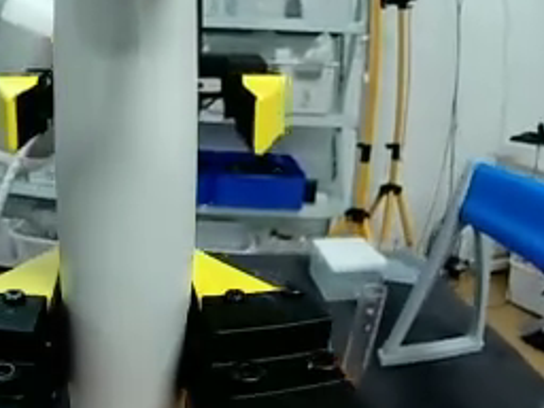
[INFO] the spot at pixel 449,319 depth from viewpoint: 0.7 m
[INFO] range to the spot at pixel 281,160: 2.4 m
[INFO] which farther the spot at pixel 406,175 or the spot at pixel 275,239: the spot at pixel 406,175
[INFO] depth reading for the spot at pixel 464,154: 2.7 m
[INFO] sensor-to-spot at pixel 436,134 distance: 2.7 m
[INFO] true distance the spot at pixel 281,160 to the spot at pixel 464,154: 1.3 m
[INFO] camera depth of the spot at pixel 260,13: 1.9 m
